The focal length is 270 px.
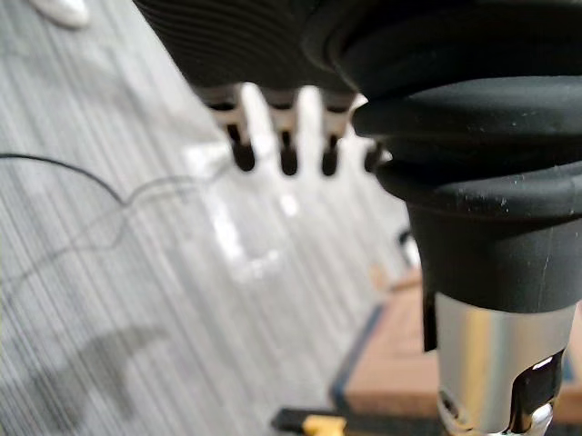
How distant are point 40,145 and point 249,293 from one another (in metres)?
0.540

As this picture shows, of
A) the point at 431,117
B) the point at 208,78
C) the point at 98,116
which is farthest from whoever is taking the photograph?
the point at 98,116

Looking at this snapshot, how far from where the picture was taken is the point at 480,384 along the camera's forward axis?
0.061m

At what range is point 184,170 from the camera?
2.392 ft

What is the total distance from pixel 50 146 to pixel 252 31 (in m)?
0.678

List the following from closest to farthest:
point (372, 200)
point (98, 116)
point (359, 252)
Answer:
point (98, 116) → point (359, 252) → point (372, 200)

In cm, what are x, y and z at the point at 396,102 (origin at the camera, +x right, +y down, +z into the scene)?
(1.9, -2.6, 5.7)

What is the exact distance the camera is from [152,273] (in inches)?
23.44

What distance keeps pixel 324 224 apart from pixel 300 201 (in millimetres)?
137

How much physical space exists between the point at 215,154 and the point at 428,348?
2.735 feet

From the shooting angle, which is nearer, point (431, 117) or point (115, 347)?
point (431, 117)

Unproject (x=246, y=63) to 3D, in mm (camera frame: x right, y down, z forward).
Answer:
(-17, -51, 86)

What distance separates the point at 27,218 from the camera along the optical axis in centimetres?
48.5

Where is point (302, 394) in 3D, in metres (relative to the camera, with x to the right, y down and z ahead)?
(0.003, 0.454, 0.762)

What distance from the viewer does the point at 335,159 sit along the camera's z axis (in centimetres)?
16.7

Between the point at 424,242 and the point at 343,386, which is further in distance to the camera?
the point at 343,386

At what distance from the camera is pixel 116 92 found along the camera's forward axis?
2.177 ft

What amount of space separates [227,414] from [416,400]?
0.419 meters

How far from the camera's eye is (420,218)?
63 millimetres

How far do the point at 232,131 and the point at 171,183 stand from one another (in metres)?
0.627

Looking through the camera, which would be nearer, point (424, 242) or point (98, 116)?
point (424, 242)

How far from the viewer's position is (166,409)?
0.531 meters

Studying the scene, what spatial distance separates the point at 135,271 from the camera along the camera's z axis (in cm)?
57.4
